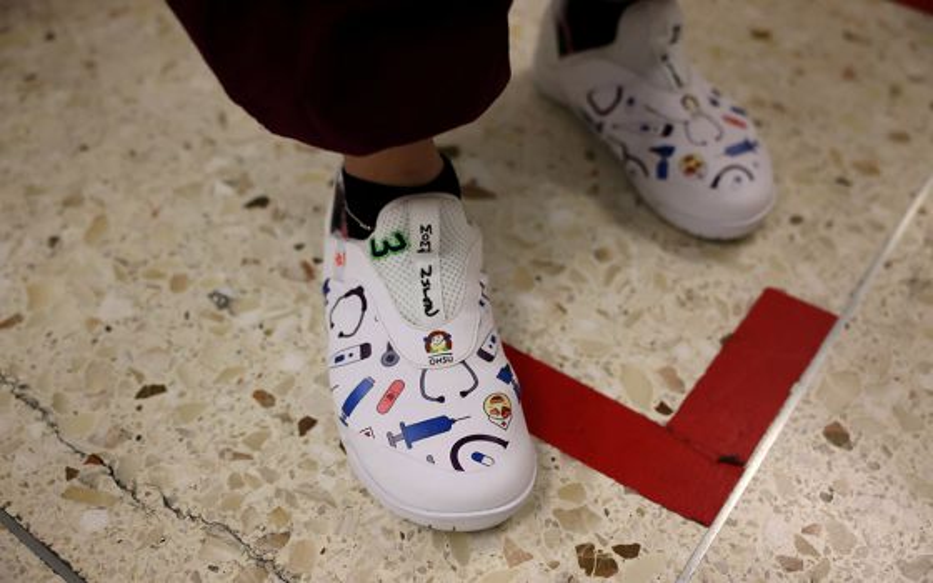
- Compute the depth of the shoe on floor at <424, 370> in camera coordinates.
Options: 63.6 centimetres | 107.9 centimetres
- 63.6 centimetres
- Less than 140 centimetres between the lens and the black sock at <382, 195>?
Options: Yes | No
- Yes
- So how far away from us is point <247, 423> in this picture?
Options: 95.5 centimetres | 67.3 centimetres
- 67.3 centimetres
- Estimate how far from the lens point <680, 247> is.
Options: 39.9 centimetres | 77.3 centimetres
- 77.3 centimetres
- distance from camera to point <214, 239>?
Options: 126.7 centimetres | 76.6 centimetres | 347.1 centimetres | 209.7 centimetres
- 76.6 centimetres
